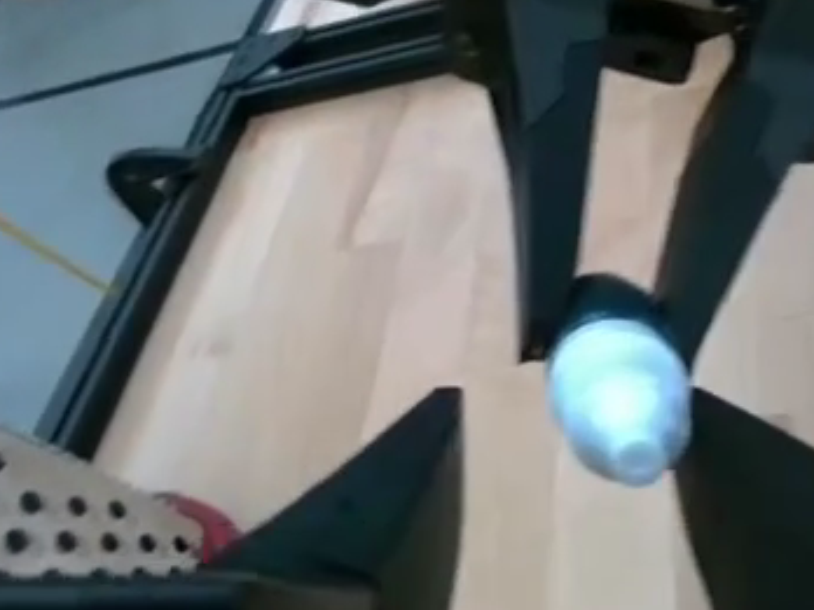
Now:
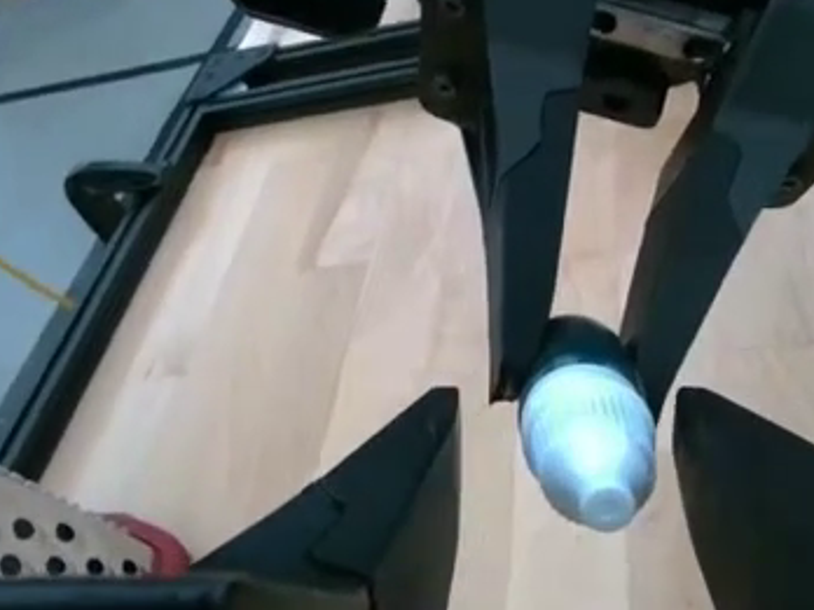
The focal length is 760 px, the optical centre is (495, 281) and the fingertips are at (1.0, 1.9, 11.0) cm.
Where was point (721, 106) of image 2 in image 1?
[752, 53]
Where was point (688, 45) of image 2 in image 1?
out of view
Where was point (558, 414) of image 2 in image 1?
[586, 371]
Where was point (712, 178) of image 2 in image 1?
[743, 130]
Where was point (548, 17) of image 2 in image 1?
out of view
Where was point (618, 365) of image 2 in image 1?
[648, 321]
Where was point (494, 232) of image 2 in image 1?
[520, 190]
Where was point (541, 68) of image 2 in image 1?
[562, 21]
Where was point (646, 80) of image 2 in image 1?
[675, 34]
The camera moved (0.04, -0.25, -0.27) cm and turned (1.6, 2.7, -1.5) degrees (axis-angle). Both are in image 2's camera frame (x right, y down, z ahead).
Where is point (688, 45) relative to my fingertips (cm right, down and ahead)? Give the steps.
Same point in image 1: out of view, so can't triangulate
Depth: about 15.0 cm
Right of the camera = (x - centre x) * depth / focal length = (688 - 495) * 15.0 / 760 = 3.8 cm
Down from the camera = (y - centre y) * depth / focal length = (45 - 281) * 15.0 / 760 = -4.7 cm
Offset = (right, down, depth) - fingertips = (3.8, -4.7, 15.0) - (1.0, 1.9, 11.0) = (2.8, -6.6, 4.0) cm
Between the fingers? no
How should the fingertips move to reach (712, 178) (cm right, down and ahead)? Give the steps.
Same point in image 1: (743, 130)
Lens distortion: small
With the camera's turn undone = (743, 130) rotated by (-1.6, -2.7, 1.5) degrees = (706, 160)
Disparity in y = 160 - 178 = -18 px
Pixels from centre = 160 - 281 = -121 px
Depth = (focal length * move down - pixels from centre * move ahead) / disparity = (760 * (-0.25) - (-121) * (-0.27)) / (-18) = (-190 - 32.67) / (-18) = -222.67 / (-18) = 12.4 cm
Right of the camera = (x - centre x) * depth / focal length = (712 - 495) * 12.4 / 760 = 3.5 cm
Down from the camera = (y - centre y) * depth / focal length = (178 - 281) * 12.4 / 760 = -1.7 cm
Offset = (right, down, depth) - fingertips = (3.5, -1.7, 12.4) - (1.0, 1.9, 11.0) = (2.5, -3.6, 1.4) cm
Between the fingers? no
